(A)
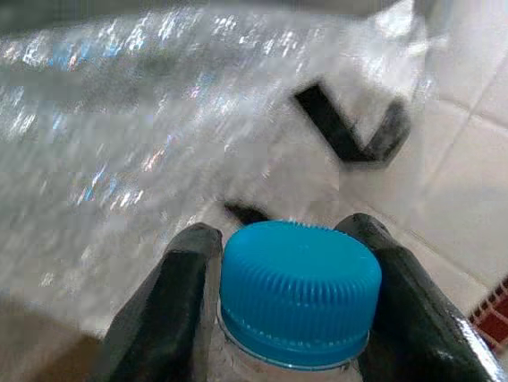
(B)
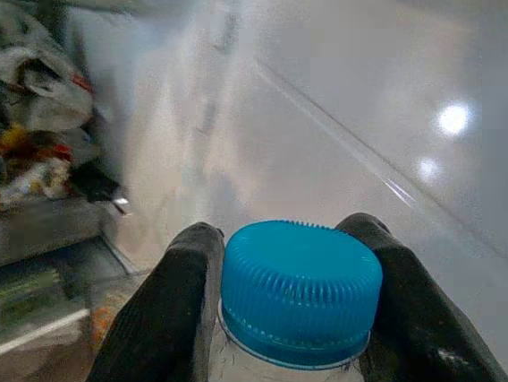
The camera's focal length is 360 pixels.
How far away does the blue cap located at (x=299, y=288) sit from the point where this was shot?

Close to 2.4 inches.

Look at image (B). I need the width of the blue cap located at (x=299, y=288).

About 1.2 inches.

